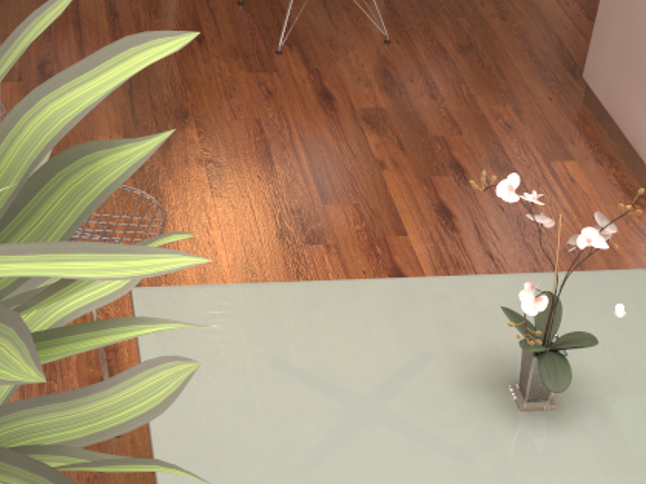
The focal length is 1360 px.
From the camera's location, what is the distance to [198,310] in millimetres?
3170

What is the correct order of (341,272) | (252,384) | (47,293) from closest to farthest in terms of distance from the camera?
(47,293) < (252,384) < (341,272)

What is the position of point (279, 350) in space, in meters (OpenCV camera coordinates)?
(-0.10, 0.25, 3.07)

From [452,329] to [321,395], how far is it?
42cm

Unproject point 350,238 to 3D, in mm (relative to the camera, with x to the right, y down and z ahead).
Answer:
(91, -11, 4511)

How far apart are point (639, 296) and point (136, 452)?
1.35 m

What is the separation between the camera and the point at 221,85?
532 cm

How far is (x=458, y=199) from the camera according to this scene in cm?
478

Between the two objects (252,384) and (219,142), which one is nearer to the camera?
(252,384)

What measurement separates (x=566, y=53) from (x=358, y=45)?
0.88 meters

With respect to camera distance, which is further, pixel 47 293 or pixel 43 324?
pixel 43 324

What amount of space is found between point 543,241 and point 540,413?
1691 millimetres

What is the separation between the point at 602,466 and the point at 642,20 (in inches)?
97.7

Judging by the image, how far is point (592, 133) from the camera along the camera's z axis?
5269mm

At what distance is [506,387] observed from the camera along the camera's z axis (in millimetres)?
3039

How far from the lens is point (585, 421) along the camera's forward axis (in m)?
2.97

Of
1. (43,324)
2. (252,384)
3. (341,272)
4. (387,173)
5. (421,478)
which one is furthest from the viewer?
(387,173)

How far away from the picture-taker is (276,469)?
275 cm

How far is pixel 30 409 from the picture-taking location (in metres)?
1.34

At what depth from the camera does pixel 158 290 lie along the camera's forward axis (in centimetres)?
322

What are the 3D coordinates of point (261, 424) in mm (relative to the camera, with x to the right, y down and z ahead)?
(-131, 387, 2858)

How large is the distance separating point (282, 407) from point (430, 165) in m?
2.19

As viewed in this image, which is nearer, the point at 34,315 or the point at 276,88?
the point at 34,315
